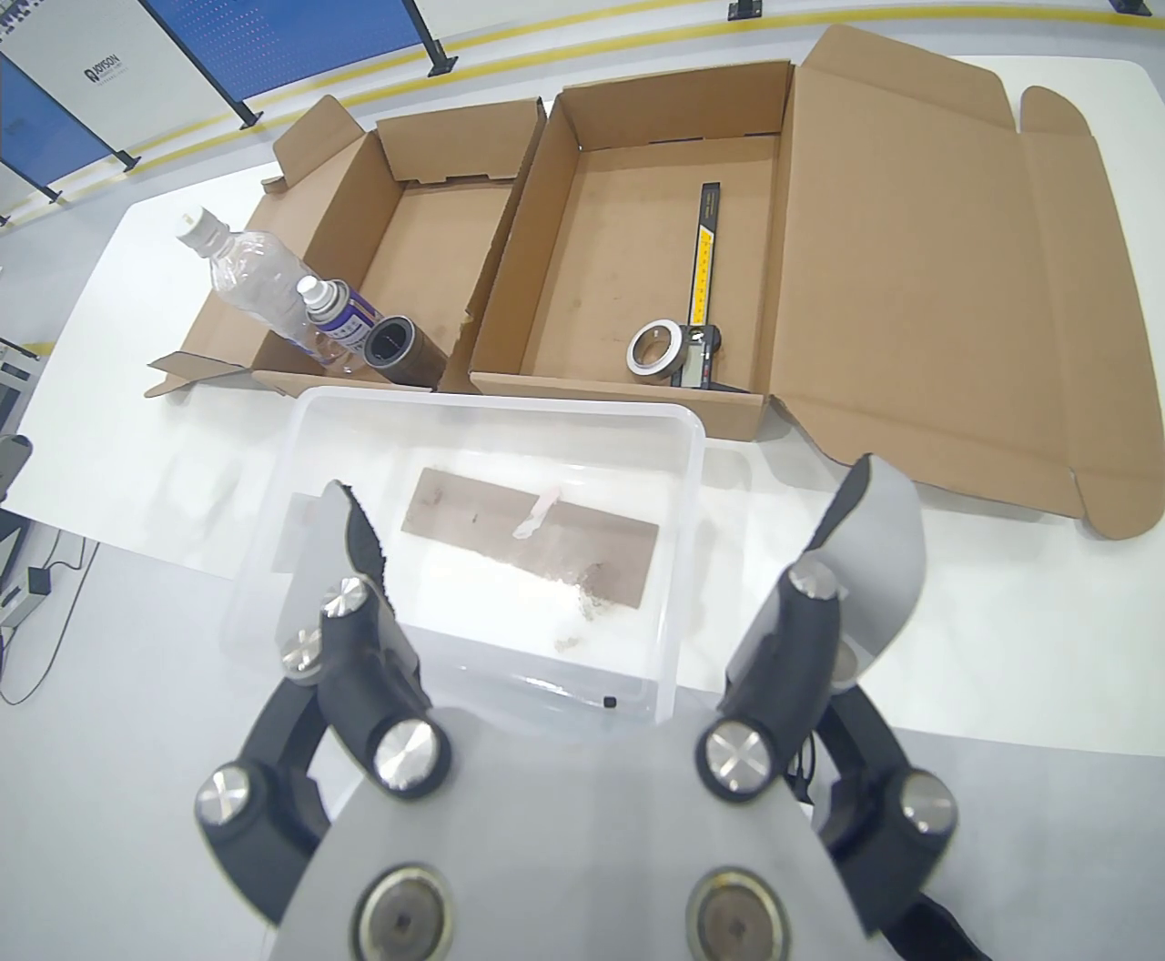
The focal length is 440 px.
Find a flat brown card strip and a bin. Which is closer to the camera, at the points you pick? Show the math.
Flat brown card strip: pixel (534, 536), depth ≈ 34.1 cm
Bin: pixel (501, 403), depth ≈ 28.7 cm
Depths: 28.7 < 34.1
Closer to the camera: bin
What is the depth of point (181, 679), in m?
0.40
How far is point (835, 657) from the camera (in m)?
0.07
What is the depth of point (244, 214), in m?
0.62
